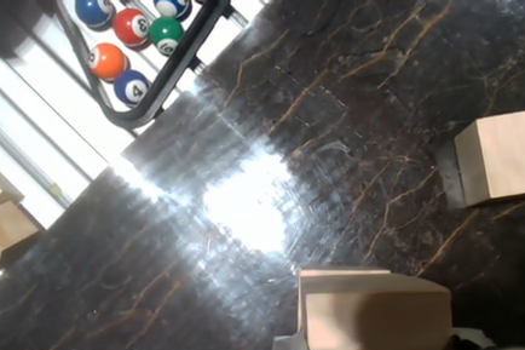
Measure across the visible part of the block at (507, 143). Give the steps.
Real size ≈ 5.0 cm
Edge pixels: (502, 115), (518, 195)
Size in the image = √((518 − 502)² + (195 − 115)²) = 82 px
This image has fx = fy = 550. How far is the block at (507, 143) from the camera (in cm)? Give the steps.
Distance from the camera = focal length × real size ÷ size in the image = 550 × 5.0 ÷ 82 = 33.5 cm
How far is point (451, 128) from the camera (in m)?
0.391
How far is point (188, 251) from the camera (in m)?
0.392
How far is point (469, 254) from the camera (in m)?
0.385
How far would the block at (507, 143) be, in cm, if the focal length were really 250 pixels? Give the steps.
Distance from the camera = focal length × real size ÷ size in the image = 250 × 5.0 ÷ 82 = 15.2 cm
